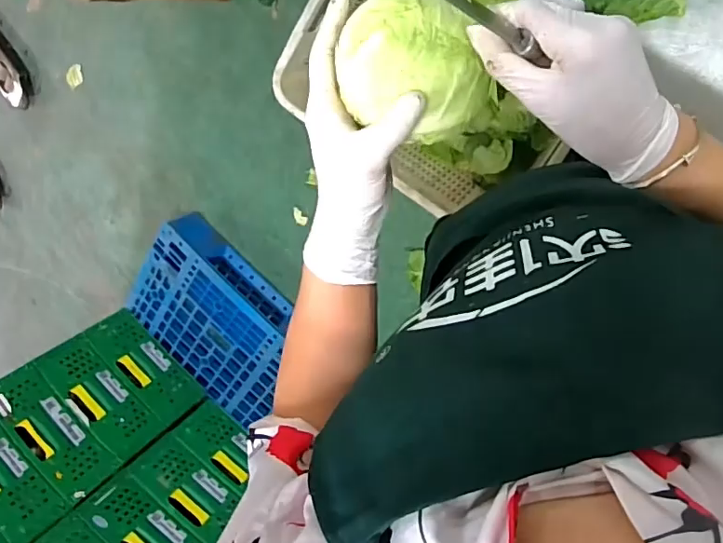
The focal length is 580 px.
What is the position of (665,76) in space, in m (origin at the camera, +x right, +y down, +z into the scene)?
(0.316, -0.197, 0.512)

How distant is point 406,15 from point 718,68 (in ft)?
1.291

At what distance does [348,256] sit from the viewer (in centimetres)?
39.4

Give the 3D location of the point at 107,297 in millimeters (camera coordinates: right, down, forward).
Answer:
(-939, 124, 1974)

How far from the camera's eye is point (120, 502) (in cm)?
132.8

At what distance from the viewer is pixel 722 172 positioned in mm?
295

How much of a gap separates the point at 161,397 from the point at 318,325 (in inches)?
55.60

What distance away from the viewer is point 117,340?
5.436ft

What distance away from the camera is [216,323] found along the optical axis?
168.4 centimetres

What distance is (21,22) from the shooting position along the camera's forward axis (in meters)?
1.746

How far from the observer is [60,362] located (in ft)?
4.847

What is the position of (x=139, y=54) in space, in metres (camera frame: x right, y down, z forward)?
(-0.701, -0.633, 1.583)

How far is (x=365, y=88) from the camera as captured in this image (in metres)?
0.334

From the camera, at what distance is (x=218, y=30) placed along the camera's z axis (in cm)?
144.6
